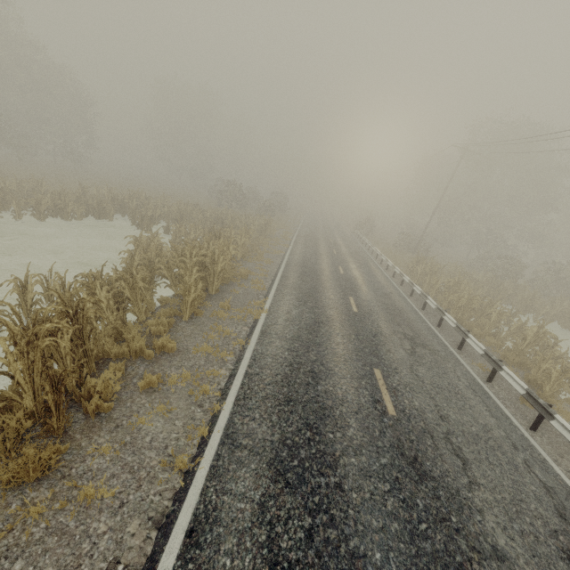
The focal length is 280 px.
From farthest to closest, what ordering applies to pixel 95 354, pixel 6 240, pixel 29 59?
1. pixel 29 59
2. pixel 6 240
3. pixel 95 354

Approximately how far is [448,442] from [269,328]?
5.48 meters

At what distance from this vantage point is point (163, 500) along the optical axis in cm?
412

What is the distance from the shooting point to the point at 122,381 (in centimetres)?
569

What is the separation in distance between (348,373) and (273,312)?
380cm

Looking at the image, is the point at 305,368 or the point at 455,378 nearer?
the point at 305,368

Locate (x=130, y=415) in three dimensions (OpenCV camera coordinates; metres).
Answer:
(-2.90, 2.45, 5.34)

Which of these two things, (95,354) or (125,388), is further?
(95,354)

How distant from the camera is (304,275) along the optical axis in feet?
51.1

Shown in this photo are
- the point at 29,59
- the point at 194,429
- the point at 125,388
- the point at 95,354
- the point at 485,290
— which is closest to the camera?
the point at 194,429

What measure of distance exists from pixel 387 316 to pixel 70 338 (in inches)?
433

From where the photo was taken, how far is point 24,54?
90.4ft

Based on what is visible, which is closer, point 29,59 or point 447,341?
point 447,341

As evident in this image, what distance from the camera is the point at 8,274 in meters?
10.8

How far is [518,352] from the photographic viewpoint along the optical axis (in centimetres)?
1135

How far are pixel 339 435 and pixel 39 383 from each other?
17.8 ft

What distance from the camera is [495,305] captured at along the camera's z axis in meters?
14.7

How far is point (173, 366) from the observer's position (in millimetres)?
6855
